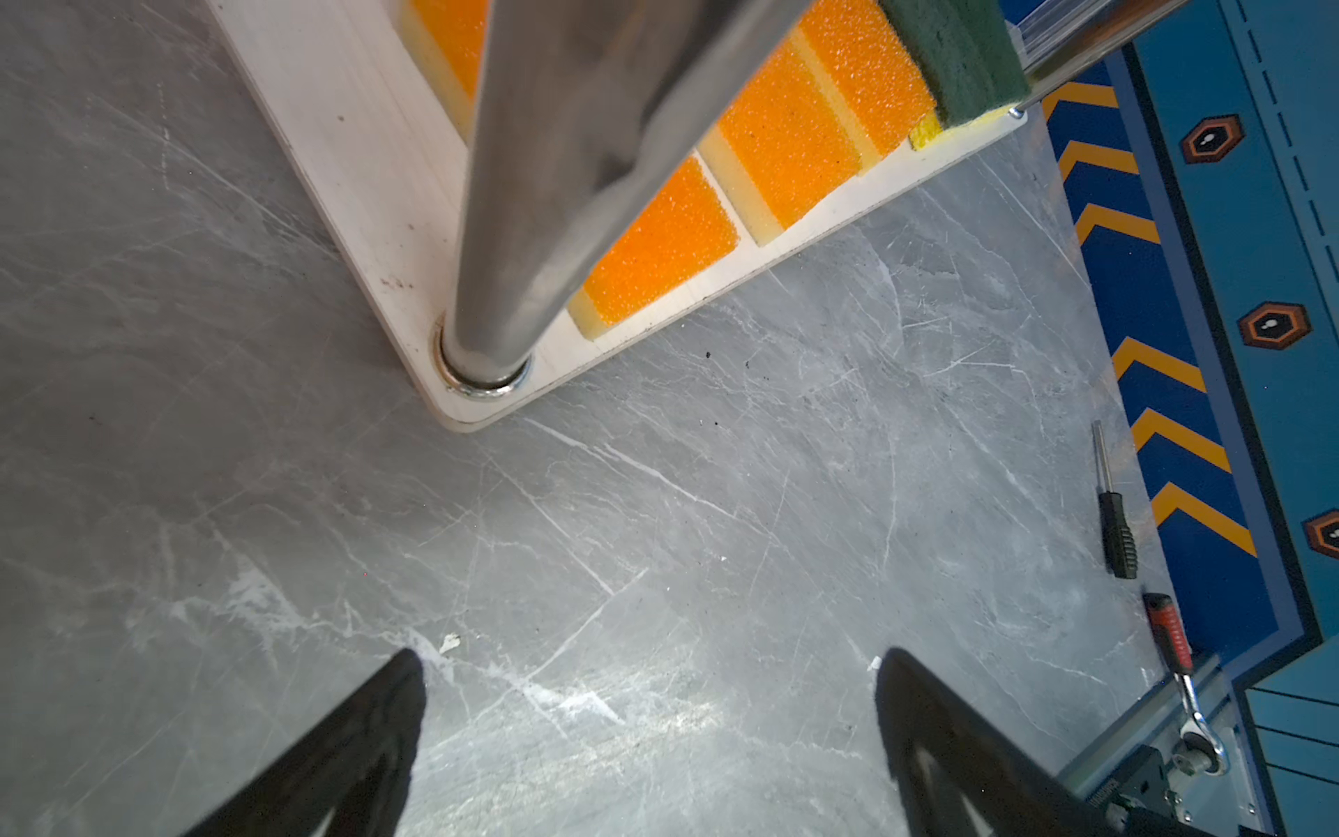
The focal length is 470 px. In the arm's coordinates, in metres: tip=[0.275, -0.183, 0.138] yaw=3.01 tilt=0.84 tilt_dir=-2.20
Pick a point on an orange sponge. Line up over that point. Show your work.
Orange sponge: at (681, 236)
Where the gripper would land: (516, 603)
Error right in the picture ≈ 0.032 m
Error up in the picture ≈ 0.126 m
Picture right, in the arm's axes = (cos(yaw), sin(yaw)) = (cos(3.01), sin(3.01)) = (-0.991, 0.131)
Picture up, in the arm's axes = (-sin(yaw), cos(yaw)) = (-0.131, -0.991)
Move = error right × picture right + error up × picture up = 0.032 × (-0.991, 0.131) + 0.126 × (-0.131, -0.991) = (-0.048, -0.121) m
New position = tip + move = (0.275, -0.183) + (-0.048, -0.121) = (0.227, -0.304) m
Distance to move = √((-0.048)² + (-0.121)²) = 0.130 m
Already lined up (within 0.02 m)? 0.130 ≥ 0.02, so no
